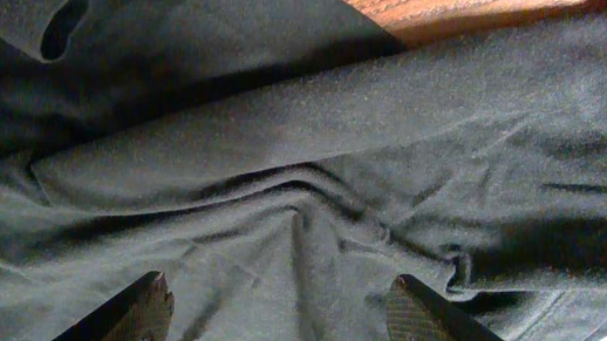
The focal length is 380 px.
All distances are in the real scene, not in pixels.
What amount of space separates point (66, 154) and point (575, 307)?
0.818ft

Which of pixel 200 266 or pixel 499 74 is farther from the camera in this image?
pixel 200 266

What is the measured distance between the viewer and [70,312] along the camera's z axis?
21.5 cm

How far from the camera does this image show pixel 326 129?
0.156 metres

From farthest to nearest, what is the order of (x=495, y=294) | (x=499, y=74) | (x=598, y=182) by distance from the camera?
(x=495, y=294)
(x=598, y=182)
(x=499, y=74)

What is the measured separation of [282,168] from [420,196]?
6.3cm

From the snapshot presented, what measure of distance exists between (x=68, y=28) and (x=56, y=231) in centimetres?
10.2

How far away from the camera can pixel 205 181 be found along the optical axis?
169 mm

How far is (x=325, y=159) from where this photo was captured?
0.171m

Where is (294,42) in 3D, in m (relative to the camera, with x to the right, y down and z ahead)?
(-0.004, -0.050, 0.147)

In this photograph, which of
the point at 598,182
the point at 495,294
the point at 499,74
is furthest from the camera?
the point at 495,294

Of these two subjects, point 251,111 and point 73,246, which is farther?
point 73,246

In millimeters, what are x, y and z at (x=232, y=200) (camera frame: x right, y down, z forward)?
(-33, 14, 175)

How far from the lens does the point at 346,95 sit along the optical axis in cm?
15.0

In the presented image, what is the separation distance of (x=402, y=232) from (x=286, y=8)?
112 mm

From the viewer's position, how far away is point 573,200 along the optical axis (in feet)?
0.567

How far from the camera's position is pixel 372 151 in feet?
0.556

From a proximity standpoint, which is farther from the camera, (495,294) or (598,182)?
(495,294)

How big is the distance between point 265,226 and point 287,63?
0.078m

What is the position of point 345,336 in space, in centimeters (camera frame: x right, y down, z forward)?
(2.1, 8.7, 20.6)

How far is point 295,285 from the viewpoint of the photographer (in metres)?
0.195

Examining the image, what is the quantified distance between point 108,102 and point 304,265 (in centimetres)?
11.9

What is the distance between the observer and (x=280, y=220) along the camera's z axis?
0.596 feet
